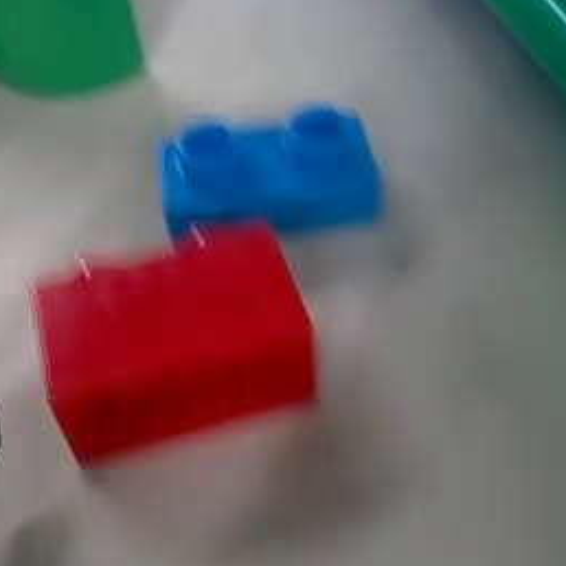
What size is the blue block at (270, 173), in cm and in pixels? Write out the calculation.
Physical span ≈ 3.1 cm
Edge pixels: (163, 188), (374, 160)
Apparent span = √((374 - 163)² + (188 - 160)²) = 213 px
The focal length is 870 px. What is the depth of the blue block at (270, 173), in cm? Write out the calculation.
Depth = focal length × physical span / apparent span = 870 × 3.1 / 213 = 12.7 cm
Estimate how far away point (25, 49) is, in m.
0.150
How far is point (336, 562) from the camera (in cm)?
10.3
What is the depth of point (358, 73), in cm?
15.4
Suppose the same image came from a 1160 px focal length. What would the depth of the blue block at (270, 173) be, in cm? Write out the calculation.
Depth = focal length × physical span / apparent span = 1160 × 3.1 / 213 = 16.9 cm
